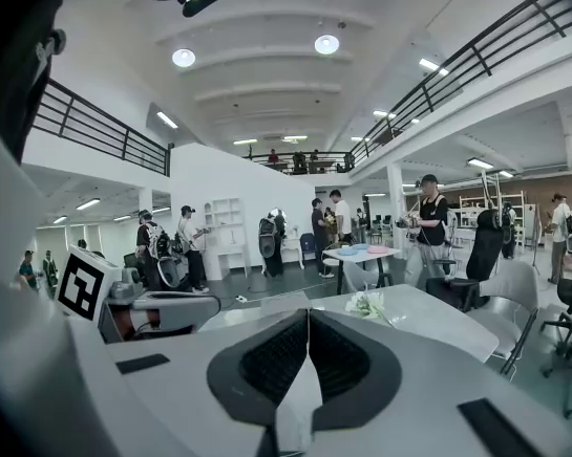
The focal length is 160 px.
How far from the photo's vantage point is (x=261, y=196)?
13.437 feet

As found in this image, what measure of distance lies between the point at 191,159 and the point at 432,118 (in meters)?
5.497

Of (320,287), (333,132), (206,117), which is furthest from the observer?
(333,132)

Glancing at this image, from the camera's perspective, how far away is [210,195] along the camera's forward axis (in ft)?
13.086

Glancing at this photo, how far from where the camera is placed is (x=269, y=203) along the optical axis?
4121 mm

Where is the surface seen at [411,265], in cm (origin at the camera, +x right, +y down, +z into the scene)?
(155.4, 46.5, 157.7)

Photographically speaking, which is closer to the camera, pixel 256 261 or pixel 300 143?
pixel 256 261

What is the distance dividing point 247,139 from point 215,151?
471.0 cm

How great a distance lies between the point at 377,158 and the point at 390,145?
27.85 inches

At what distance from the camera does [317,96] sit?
5353 millimetres

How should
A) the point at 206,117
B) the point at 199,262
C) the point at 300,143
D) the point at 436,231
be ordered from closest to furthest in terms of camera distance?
the point at 436,231, the point at 199,262, the point at 206,117, the point at 300,143

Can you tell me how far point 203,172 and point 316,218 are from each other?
323.1 centimetres

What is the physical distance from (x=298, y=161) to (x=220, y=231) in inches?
151.95

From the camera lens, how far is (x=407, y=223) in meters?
1.452

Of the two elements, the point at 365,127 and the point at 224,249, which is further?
the point at 365,127

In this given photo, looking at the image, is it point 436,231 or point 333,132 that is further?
point 333,132

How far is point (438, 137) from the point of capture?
1.758 metres

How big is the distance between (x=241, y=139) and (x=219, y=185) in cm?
542.4

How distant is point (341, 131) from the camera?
630.9cm

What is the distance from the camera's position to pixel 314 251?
398.5cm

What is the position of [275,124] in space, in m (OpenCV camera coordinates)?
(-0.626, -5.116, 7.060)

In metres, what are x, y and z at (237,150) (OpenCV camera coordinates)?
(-2.655, -4.172, 8.020)

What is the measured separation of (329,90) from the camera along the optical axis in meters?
4.945
